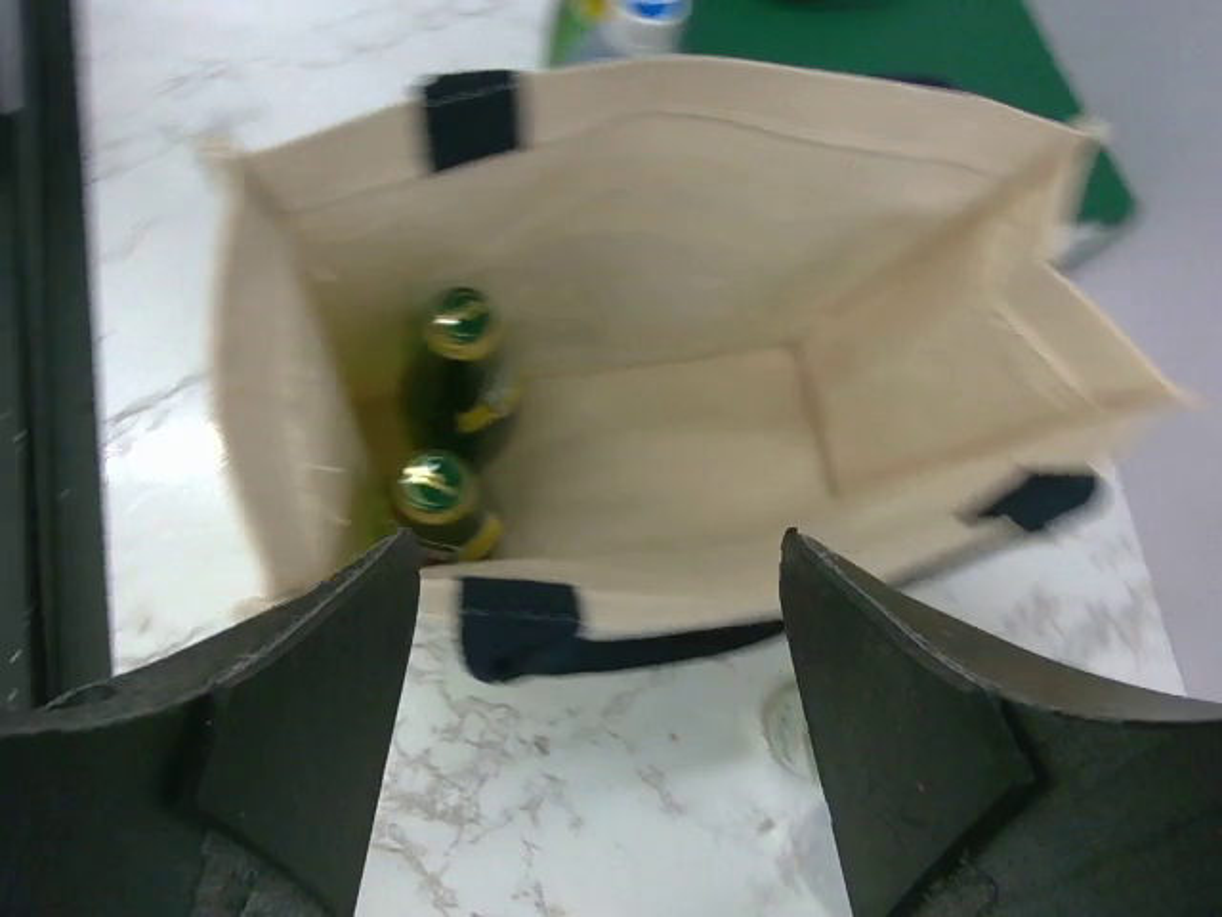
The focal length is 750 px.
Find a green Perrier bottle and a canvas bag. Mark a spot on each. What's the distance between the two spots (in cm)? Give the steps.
Green Perrier bottle: pixel (461, 383), depth ≈ 34.4 cm
Canvas bag: pixel (783, 300), depth ≈ 42.6 cm
Difference across the image ≈ 17.7 cm
Depth difference = 42.6 − 34.4 = 8.2 cm
Total distance = √(difference across the image² + depth difference²) = √(17.7² + 8.2²) = 19.5 cm
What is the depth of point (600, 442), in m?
0.493
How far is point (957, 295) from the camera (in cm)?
33.2
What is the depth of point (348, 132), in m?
0.231
